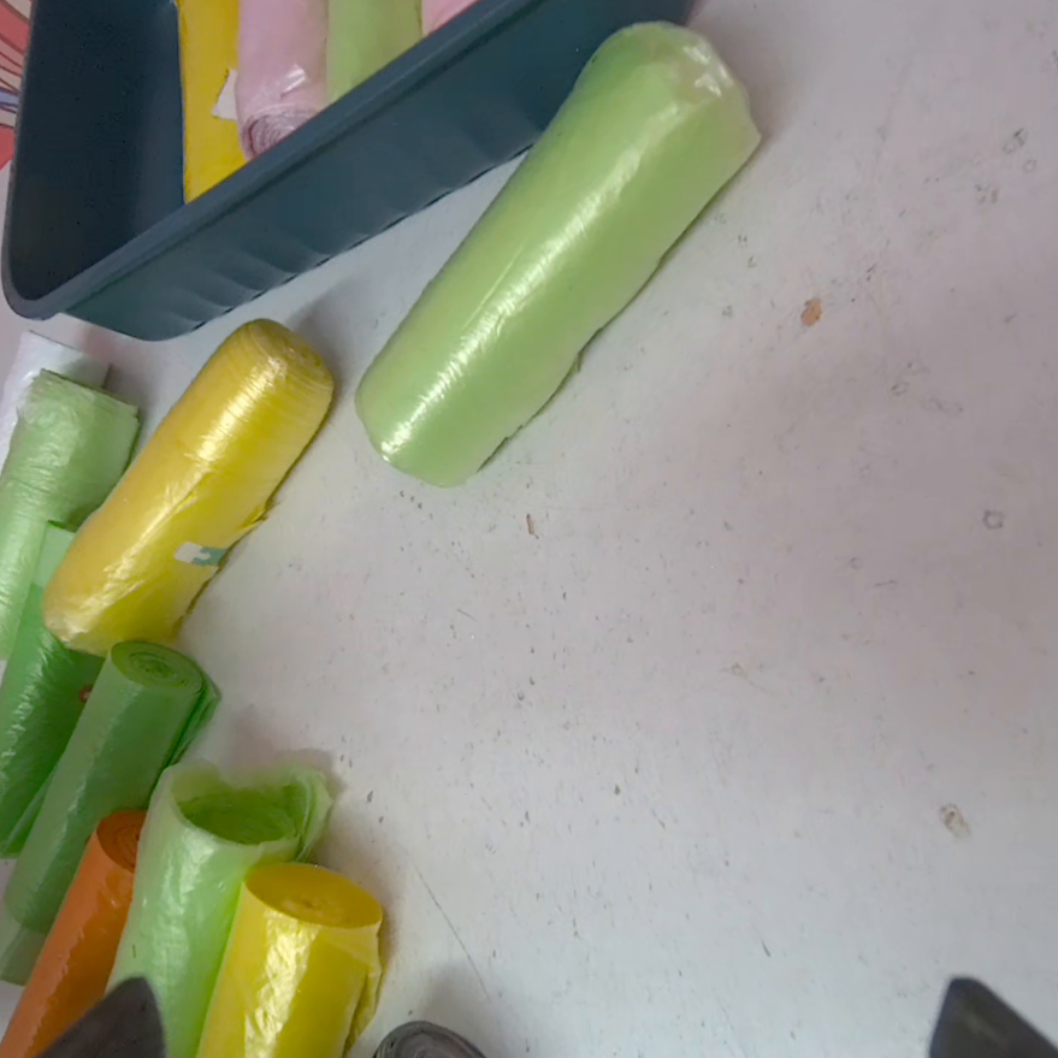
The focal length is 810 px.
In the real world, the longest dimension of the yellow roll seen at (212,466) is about 16.2 cm.
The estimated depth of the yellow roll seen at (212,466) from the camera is 33.3 cm.
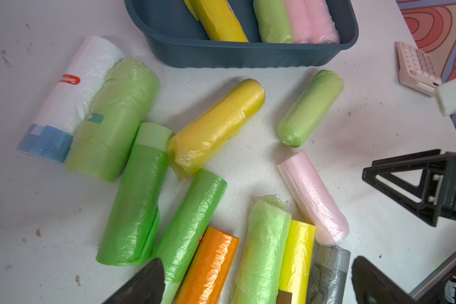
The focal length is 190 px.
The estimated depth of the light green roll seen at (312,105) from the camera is 30.1 cm.
